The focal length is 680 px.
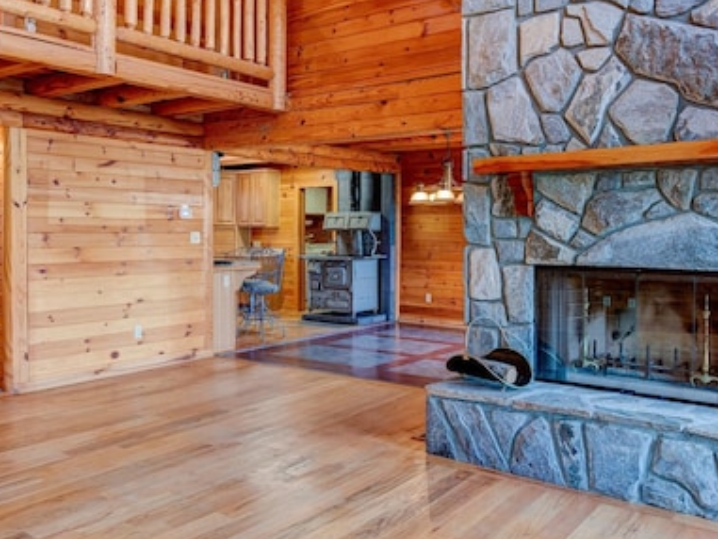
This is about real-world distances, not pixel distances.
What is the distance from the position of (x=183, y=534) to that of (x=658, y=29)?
318 cm

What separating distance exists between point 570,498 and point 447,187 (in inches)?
195

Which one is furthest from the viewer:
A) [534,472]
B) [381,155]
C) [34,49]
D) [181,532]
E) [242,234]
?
[242,234]

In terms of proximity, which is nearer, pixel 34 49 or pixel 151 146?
pixel 34 49

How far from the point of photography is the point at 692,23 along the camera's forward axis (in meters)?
3.19

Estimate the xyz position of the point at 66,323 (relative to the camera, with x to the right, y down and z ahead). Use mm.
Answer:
(-2408, 439, 5544)

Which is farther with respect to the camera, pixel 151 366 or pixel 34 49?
pixel 151 366

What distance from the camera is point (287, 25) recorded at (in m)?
5.63

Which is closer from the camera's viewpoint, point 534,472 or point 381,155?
point 534,472

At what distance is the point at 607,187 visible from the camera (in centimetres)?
347

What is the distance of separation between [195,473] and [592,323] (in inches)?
90.3

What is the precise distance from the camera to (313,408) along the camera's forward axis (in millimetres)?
4825

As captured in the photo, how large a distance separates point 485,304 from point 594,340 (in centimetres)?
63

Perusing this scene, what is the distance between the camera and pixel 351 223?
30.2 feet

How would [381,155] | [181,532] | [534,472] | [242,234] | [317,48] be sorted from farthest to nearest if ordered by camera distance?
[242,234], [381,155], [317,48], [534,472], [181,532]

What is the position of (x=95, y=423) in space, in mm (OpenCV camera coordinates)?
(-1720, 997, 4409)

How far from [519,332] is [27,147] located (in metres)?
4.04

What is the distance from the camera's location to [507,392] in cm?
357

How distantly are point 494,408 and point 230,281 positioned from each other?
13.5ft

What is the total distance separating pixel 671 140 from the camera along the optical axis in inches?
127

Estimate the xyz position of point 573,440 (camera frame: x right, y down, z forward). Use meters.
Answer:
(1.04, 0.82, 3.30)

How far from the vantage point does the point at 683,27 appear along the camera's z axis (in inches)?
126

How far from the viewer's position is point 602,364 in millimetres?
3744
